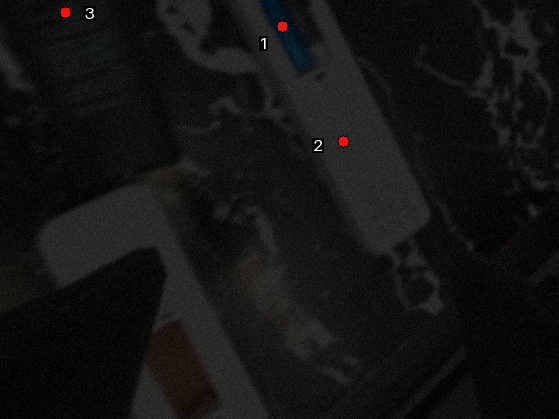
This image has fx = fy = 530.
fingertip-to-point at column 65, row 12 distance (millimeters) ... 142
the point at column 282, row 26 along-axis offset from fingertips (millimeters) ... 125
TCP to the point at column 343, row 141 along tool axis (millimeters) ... 95
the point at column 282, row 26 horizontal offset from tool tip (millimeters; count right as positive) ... -11
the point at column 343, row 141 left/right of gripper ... right
